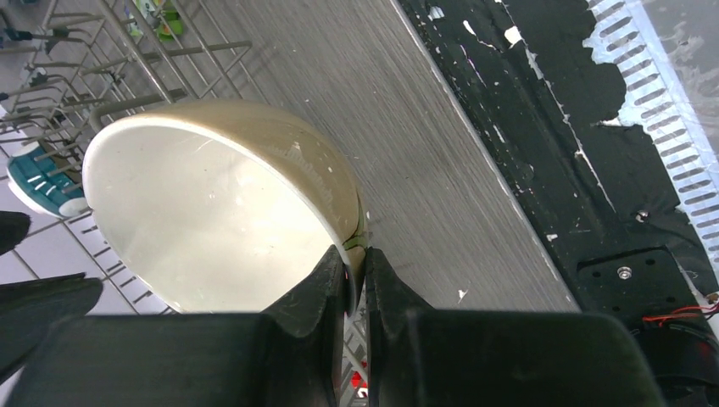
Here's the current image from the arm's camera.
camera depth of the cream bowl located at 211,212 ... 18.6 centimeters
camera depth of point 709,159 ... 25.8 centimeters
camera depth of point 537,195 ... 32.3 centimeters
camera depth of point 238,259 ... 19.2 centimeters
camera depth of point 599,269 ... 32.6 centimeters
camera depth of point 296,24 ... 34.9 centimeters
